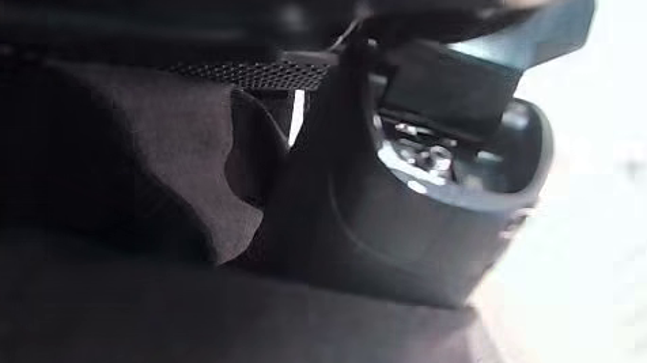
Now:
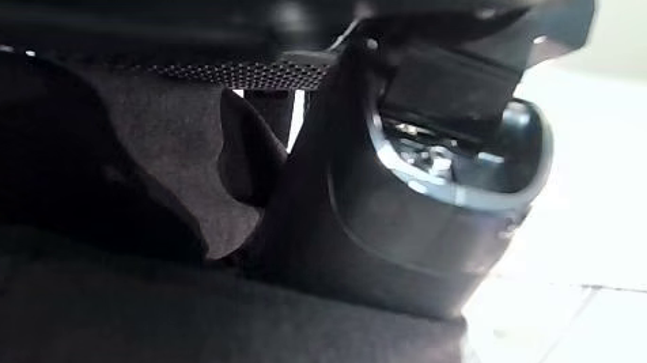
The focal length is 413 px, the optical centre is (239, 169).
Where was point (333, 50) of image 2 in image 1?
on the gripper
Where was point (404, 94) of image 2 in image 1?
on the gripper
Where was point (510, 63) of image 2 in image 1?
on the gripper
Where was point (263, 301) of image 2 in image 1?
on the gripper
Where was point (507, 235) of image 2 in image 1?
on the gripper
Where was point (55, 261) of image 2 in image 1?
on the gripper
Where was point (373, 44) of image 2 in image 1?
on the gripper
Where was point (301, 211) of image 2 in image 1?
on the gripper
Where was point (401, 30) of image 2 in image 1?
on the gripper
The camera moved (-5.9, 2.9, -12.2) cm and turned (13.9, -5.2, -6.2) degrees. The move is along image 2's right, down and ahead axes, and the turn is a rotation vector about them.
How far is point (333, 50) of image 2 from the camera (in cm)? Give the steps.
Match in image 1: it moves with the camera, so can't triangulate
Depth: about 7.2 cm
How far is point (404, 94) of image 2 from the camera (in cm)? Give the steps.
Match in image 1: it moves with the camera, so can't triangulate
Depth: about 5.4 cm
